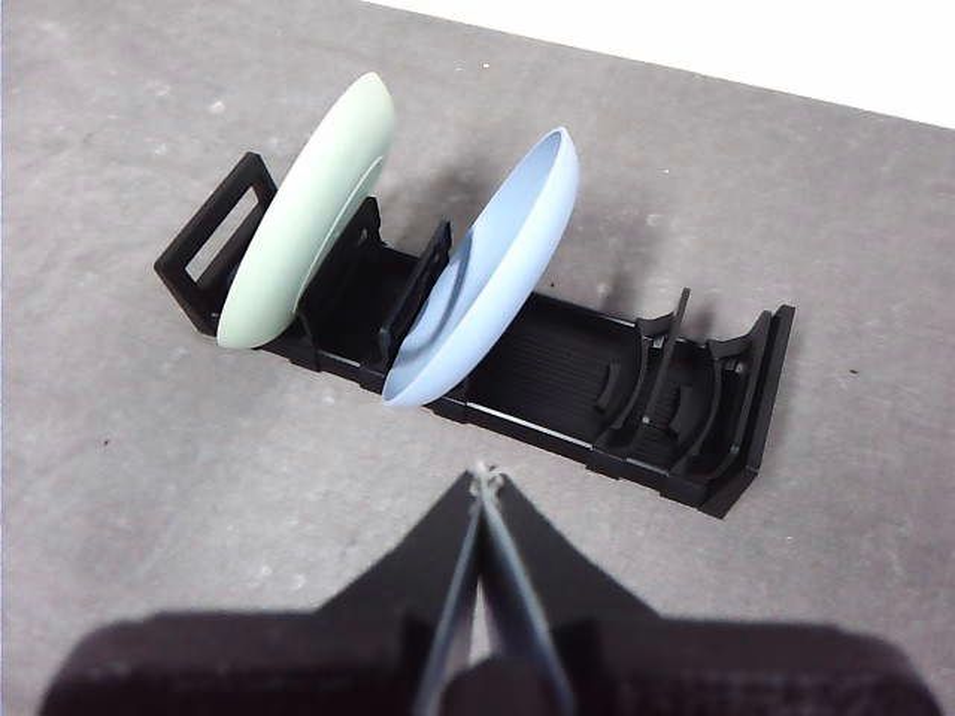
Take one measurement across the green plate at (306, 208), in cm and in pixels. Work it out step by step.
Physical size ≈ 17.8 cm
Opposite edges: (228, 346), (387, 88)
Apparent size = sqrt((387 - 228)^2 + (346 - 88)^2) = 303 px
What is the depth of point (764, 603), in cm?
40.3
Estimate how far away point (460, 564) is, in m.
0.10
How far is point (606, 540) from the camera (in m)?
0.42
